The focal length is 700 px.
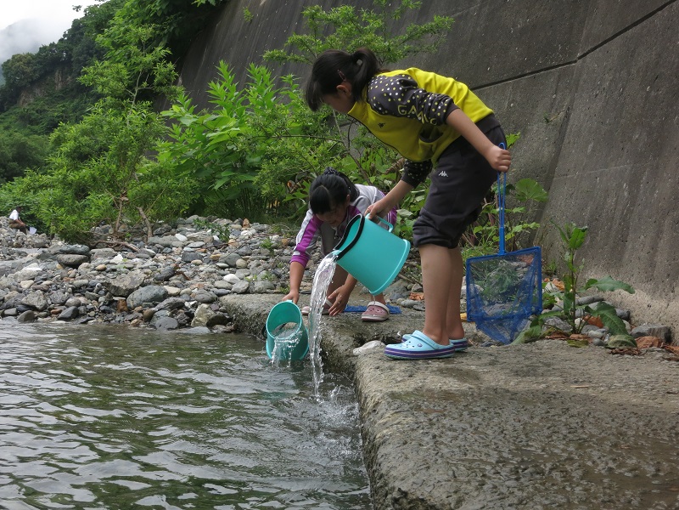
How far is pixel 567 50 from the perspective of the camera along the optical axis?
5188 millimetres

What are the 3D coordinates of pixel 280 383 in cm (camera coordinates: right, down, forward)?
(-27, 58, 318)

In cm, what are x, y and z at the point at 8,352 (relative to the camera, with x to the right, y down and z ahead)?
(-178, 52, 379)

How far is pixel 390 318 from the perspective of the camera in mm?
3885

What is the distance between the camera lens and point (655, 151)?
3557mm

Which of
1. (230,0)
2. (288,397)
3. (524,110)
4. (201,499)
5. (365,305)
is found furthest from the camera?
(230,0)

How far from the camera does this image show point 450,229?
2.60 meters

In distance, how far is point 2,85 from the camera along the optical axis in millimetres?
36719

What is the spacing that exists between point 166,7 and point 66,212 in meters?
10.5

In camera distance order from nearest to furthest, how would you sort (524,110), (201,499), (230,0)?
(201,499) < (524,110) < (230,0)

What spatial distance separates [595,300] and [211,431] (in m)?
2.35

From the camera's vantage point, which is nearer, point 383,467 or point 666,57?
point 383,467

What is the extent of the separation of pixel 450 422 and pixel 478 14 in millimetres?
5731

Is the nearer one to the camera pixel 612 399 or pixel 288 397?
pixel 612 399

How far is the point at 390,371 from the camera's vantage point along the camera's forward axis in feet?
8.04

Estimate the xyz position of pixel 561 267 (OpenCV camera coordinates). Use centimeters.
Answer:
(140, 8, 444)

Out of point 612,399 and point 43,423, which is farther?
point 43,423

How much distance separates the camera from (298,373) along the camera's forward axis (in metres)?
3.43

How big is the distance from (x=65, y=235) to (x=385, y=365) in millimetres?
5362

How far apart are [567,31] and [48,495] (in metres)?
4.81

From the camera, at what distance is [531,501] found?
1324 millimetres

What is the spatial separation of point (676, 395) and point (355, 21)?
15.3 ft

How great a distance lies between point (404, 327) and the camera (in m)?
3.59
